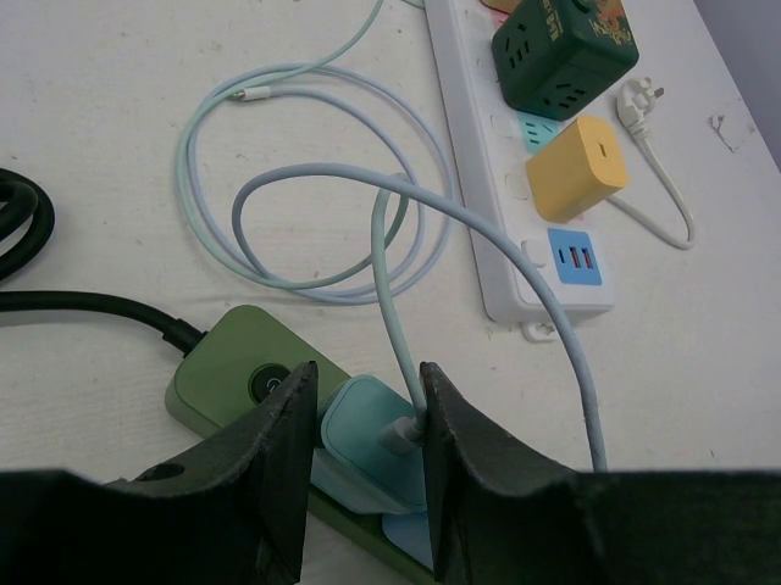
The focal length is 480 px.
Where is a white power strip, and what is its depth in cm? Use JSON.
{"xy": [494, 137], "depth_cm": 27.5}
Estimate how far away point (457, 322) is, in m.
0.255
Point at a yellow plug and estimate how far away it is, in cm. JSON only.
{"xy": [579, 170], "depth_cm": 24.2}
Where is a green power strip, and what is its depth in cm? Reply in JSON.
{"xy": [248, 354], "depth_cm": 17.5}
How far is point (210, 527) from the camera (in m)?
0.056
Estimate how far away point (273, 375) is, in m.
0.175
